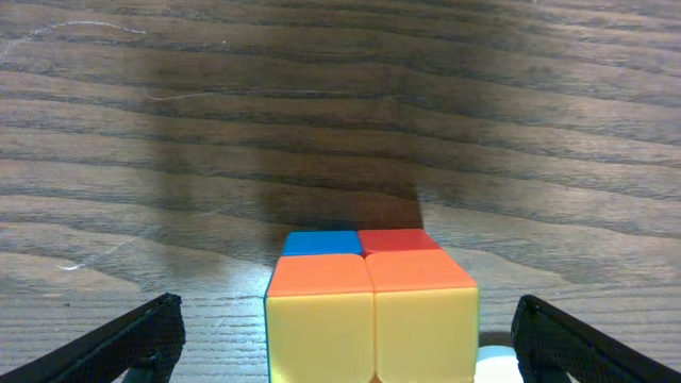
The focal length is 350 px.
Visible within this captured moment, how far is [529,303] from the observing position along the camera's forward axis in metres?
0.093

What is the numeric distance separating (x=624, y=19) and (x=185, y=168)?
0.163m

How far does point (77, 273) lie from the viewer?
0.410 ft

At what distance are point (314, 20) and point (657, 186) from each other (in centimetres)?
14.3

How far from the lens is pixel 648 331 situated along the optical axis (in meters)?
0.141

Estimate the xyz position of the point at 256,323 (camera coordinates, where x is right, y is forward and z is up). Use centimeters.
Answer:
(-3.3, 13.2, -5.0)

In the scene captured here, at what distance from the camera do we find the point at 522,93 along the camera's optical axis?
12.3 cm

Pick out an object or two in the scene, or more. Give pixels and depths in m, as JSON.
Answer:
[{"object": "cube", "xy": [370, 309], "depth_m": 0.078}]

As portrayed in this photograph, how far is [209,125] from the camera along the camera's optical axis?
0.119m

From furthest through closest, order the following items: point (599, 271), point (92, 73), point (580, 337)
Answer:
point (599, 271) > point (92, 73) > point (580, 337)

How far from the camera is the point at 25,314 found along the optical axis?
0.414 feet

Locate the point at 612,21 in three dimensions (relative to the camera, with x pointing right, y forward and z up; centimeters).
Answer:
(9.5, 12.1, 6.0)

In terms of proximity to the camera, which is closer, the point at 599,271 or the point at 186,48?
the point at 186,48

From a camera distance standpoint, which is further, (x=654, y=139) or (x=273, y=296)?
(x=654, y=139)

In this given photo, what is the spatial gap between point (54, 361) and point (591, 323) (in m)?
0.173

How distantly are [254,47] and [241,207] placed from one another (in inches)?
2.19

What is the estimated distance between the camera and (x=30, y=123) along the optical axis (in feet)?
0.381

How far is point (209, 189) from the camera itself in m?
0.123
